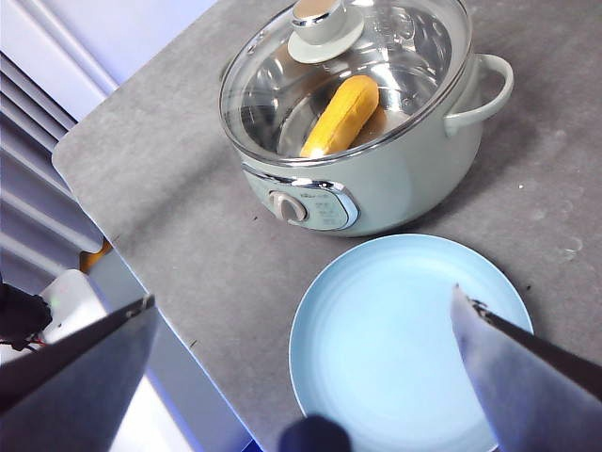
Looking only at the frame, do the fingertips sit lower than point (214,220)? yep
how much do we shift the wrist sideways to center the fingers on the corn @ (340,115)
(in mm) 34 millimeters to the right
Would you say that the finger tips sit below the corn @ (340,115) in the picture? yep
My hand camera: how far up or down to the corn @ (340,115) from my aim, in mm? 20 millimeters up
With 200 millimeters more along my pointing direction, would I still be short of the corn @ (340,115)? yep
